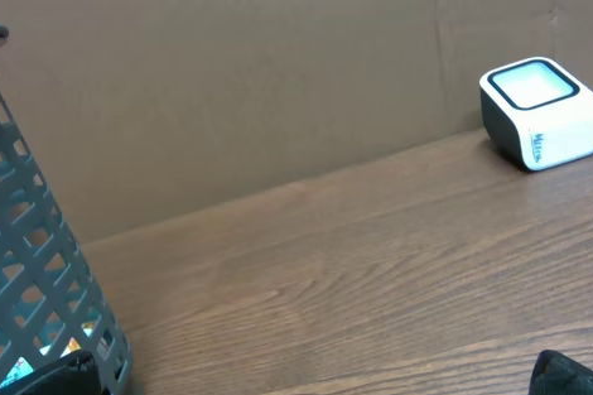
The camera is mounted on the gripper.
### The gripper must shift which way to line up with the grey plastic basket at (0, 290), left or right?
left

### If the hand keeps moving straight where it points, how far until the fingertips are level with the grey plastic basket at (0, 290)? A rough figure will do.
4 in

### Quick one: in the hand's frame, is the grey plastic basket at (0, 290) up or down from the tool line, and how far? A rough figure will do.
down by 2 in

